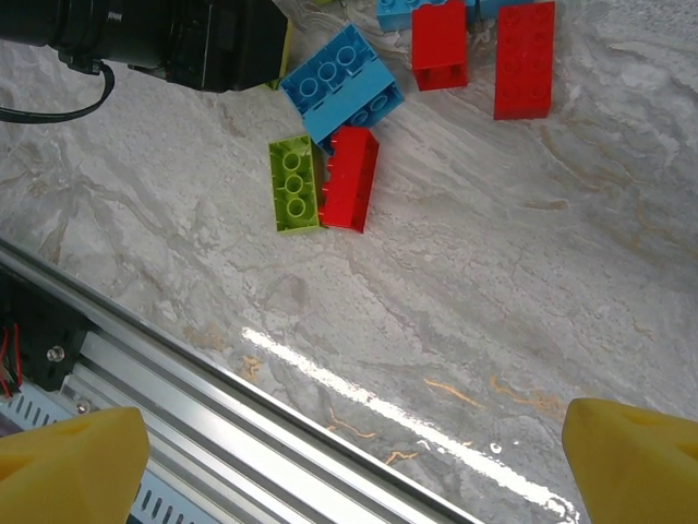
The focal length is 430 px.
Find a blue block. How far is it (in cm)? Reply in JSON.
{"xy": [338, 82], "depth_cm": 28.4}
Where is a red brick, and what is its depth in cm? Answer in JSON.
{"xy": [351, 180], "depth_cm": 26.6}
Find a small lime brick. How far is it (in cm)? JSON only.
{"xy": [295, 183], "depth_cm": 29.4}
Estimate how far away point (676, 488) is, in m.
0.063
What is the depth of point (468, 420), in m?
0.269
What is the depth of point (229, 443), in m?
0.318
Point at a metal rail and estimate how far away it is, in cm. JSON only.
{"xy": [164, 377], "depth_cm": 33.7}
